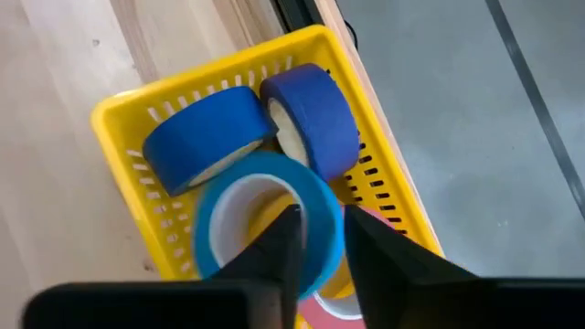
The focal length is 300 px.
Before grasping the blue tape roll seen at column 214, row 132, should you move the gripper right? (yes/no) no
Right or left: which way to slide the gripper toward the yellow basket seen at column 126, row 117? left
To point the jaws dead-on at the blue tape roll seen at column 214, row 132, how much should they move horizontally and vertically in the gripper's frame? 44 mm to the left, 26 mm up
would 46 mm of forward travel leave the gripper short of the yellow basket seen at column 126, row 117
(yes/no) no
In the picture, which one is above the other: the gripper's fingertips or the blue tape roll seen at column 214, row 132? the blue tape roll seen at column 214, row 132
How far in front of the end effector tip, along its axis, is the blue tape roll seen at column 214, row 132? 20 mm
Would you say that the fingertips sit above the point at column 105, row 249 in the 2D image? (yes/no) yes
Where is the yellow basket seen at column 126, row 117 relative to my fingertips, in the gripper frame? 82 mm to the left, 31 mm up, 25 mm forward
